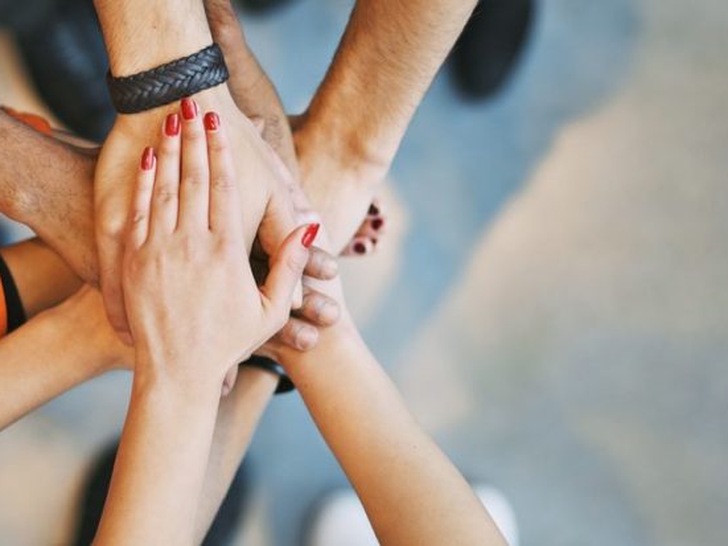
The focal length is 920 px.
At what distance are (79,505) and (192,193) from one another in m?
0.63

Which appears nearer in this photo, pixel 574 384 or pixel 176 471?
pixel 176 471

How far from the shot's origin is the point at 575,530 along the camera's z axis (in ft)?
4.26

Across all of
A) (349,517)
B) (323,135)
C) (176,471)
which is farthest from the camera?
(349,517)

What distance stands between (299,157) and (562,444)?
1.95ft

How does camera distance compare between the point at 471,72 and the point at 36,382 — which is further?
the point at 471,72

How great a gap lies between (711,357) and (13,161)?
3.25ft

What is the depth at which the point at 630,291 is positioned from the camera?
136 cm

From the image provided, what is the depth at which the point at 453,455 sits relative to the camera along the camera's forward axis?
1.30 m

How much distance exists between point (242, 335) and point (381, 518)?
0.69 feet

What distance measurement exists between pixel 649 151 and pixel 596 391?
0.36m

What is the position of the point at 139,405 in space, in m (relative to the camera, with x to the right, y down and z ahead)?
(-0.19, 0.11, 0.77)

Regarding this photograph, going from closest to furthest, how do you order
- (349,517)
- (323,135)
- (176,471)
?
1. (176,471)
2. (323,135)
3. (349,517)

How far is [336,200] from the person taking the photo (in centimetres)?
100

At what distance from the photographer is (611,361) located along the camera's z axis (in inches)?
52.9

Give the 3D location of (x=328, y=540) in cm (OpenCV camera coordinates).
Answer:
(-5, 35, 120)

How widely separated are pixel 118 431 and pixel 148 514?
57cm

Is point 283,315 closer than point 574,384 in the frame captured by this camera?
Yes

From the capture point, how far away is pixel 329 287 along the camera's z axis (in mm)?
939

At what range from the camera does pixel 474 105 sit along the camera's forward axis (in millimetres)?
1389

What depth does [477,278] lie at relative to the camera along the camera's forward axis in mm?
1352

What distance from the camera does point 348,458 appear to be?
2.83 feet

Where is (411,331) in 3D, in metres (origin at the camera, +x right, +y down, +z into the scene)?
(0.07, 0.08, 1.33)
